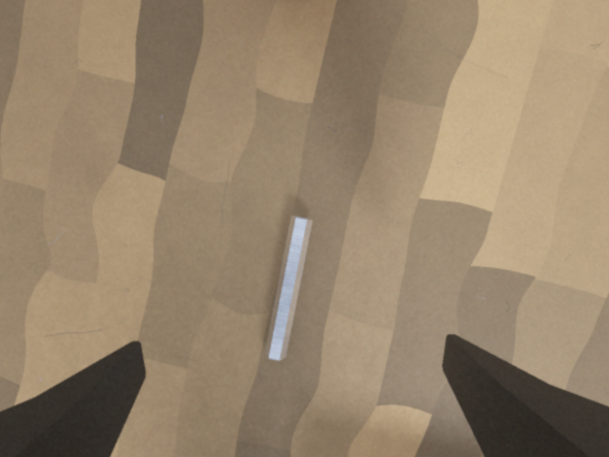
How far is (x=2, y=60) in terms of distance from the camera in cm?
15.2

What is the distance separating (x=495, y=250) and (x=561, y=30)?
0.093 meters

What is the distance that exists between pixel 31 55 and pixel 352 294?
0.178 meters

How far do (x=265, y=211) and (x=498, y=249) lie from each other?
10.2cm

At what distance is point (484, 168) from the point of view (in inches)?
5.76

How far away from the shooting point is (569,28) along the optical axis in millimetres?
142

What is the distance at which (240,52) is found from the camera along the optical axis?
0.485 feet

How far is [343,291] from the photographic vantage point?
0.495 ft

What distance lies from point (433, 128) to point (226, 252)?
0.342ft

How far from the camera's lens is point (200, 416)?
0.156m

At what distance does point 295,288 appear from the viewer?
14.5cm

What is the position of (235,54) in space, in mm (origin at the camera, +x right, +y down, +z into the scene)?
(-30, -75, 148)

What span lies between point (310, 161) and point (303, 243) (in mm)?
36

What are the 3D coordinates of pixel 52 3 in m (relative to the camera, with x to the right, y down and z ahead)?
(-0.111, -0.099, 0.150)

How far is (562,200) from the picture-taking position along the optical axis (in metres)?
0.146

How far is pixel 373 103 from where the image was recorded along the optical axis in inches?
5.78

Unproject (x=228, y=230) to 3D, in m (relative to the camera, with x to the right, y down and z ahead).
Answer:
(-0.034, 0.001, 0.152)

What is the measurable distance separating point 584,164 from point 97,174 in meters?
0.210
